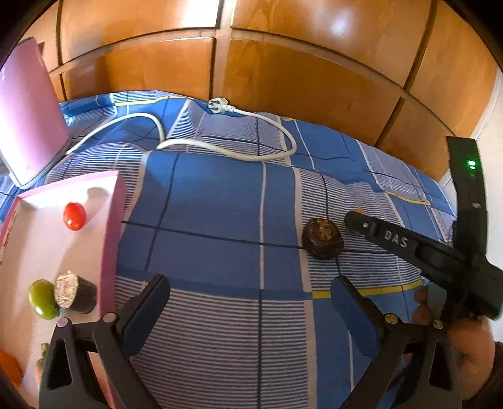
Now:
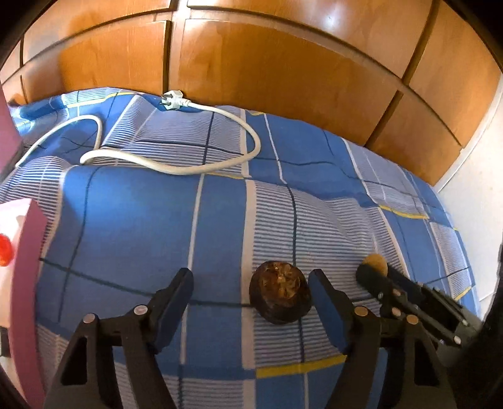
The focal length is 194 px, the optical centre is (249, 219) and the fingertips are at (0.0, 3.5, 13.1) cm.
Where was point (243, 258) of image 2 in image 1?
[296, 217]
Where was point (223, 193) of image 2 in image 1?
[279, 174]
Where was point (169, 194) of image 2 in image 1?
[242, 174]
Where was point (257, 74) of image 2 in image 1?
[287, 87]
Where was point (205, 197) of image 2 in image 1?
[268, 177]
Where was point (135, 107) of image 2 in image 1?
[190, 109]
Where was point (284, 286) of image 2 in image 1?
[324, 233]
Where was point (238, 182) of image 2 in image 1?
[287, 168]
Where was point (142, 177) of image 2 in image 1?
[219, 162]
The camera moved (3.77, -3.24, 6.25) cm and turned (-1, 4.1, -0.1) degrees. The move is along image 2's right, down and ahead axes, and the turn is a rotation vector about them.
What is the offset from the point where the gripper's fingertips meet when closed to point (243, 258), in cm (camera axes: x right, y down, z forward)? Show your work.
In image 1: (296, 217)
Lens distortion: small
With the camera's turn undone = (296, 217) rotated by (1, -4.1, 0.1) degrees = (282, 214)
Shift in y = 214 - 258 = -44 px
Pixels from centre = 214 - 219 = -5 px
Depth = (focal length * move down - pixels from centre * move ahead) / shift = (194 * (-3.24) - (-5) * 6.25) / (-44) = (-628.56 - (-31.25)) / (-44) = -597.31 / (-44) = 13.6 cm
Right of the camera = (x - centre x) * depth / focal length = (243 - 249) * 13.6 / 194 = -0.4 cm
Down from the camera = (y - centre y) * depth / focal length = (258 - 219) * 13.6 / 194 = 2.7 cm
Offset = (right, down, depth) - fingertips = (-0.4, 2.7, 13.6) - (0.0, 3.5, 13.1) = (-0.4, -0.8, 0.5) cm
If I closed now, would that point be between the fingertips? maybe
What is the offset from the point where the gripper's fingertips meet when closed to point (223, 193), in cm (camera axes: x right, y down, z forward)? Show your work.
In image 1: (279, 174)
Lens distortion: small
With the camera's turn undone = (279, 174) rotated by (1, -4.1, 0.1) degrees = (265, 171)
Shift in x = 265 - 223 = 42 px
Pixels from centre = 265 - 249 = 16 px
Depth = (focal length * move right - pixels from centre * move ahead) / shift = (194 * 3.77 - 16 * 6.25) / 42 = (731.38 - 100) / 42 = 631.38 / 42 = 15.0 cm
Right of the camera = (x - centre x) * depth / focal length = (223 - 249) * 15.0 / 194 = -2.0 cm
Down from the camera = (y - centre y) * depth / focal length = (193 - 219) * 15.0 / 194 = -2.0 cm
Offset = (right, down, depth) - fingertips = (-2.0, -2.0, 15.0) - (0.0, 3.5, 13.1) = (-2.0, -5.5, 1.9) cm
If I closed now, would that point be between the fingertips? no
